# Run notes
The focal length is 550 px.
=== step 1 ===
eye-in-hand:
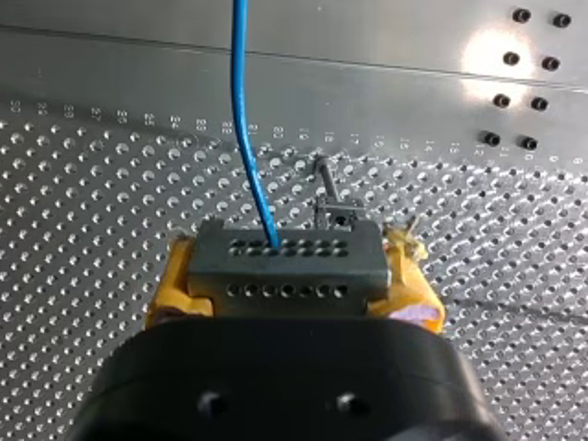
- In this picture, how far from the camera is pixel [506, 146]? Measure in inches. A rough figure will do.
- 18 in.
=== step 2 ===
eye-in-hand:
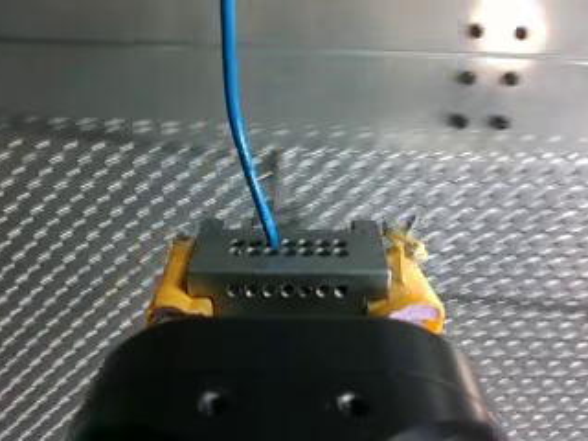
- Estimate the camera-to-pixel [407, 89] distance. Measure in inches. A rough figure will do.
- 16 in.
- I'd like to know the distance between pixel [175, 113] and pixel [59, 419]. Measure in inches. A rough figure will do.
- 13 in.
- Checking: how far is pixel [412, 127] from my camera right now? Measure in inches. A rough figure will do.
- 17 in.
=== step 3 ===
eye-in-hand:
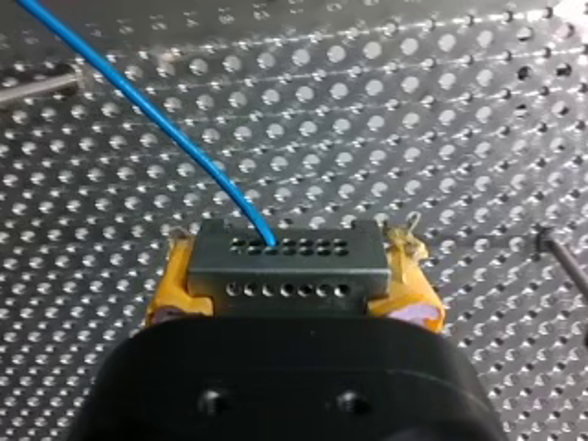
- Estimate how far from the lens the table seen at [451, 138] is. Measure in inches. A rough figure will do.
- 14 in.
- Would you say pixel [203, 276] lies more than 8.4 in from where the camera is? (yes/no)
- No.
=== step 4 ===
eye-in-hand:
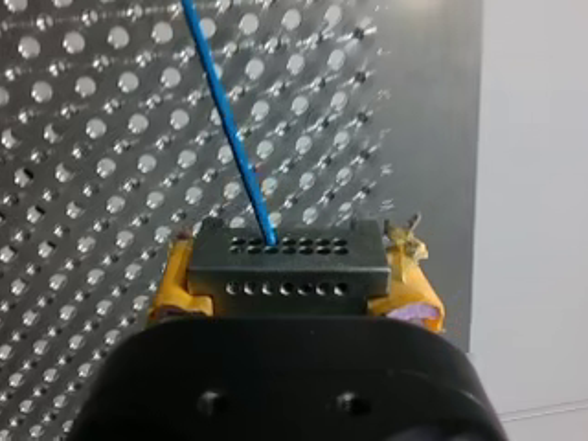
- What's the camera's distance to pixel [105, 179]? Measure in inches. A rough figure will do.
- 12 in.
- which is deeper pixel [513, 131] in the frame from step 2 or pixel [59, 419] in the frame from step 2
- Pixel [59, 419] in the frame from step 2.
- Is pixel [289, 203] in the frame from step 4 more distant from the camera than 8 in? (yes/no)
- Yes.
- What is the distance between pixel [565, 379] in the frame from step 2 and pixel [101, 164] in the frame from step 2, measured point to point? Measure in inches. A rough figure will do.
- 18 in.
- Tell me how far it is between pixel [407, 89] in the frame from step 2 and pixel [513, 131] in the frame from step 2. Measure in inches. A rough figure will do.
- 3 in.
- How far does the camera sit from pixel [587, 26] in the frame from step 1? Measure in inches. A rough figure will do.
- 17 in.
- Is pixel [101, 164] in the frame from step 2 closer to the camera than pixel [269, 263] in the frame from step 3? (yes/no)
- No.
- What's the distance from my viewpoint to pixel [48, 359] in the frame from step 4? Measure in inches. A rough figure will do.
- 13 in.
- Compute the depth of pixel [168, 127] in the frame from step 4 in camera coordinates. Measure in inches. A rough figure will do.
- 12 in.
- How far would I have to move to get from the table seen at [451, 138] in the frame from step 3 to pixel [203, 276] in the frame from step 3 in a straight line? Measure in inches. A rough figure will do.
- 10 in.
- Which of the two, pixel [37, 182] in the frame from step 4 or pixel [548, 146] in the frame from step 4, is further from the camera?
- Pixel [548, 146] in the frame from step 4.
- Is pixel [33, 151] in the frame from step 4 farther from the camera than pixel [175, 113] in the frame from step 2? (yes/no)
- No.
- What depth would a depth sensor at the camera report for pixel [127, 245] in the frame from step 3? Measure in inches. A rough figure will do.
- 16 in.
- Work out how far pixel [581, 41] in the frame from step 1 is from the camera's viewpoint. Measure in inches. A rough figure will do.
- 17 in.
